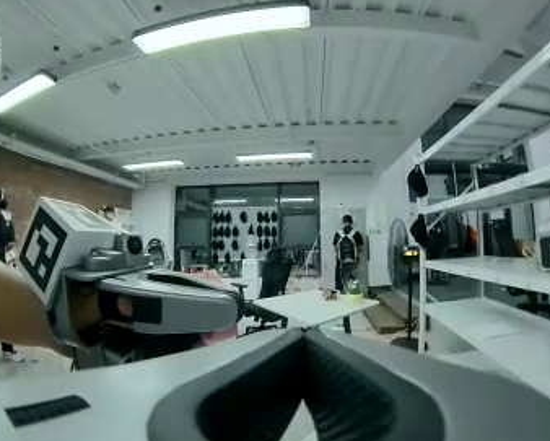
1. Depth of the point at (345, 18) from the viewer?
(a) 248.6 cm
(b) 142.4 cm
(b)
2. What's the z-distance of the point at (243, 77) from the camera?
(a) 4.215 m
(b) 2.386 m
(b)
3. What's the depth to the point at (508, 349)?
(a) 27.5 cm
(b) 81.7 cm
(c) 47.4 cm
(b)
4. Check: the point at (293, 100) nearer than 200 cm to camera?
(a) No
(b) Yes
(a)
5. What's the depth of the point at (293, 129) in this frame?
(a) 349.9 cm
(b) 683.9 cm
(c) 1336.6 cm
(a)
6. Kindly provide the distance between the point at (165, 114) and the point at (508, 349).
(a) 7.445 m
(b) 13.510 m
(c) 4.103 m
(c)
